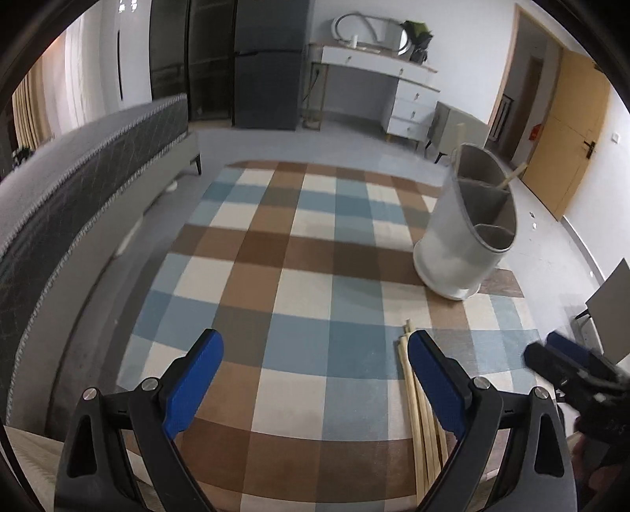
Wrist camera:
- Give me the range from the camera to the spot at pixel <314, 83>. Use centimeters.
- It's roughly 164.3 cm from the lens.
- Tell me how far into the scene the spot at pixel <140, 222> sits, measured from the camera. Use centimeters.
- It's about 83.1 cm away.
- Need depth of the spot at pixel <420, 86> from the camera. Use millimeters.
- About 1289 mm from the camera.
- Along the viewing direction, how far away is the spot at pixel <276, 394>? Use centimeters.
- I'd estimate 20.3 cm.
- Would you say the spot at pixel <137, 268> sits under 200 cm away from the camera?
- yes
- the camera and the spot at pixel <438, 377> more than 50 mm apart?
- yes
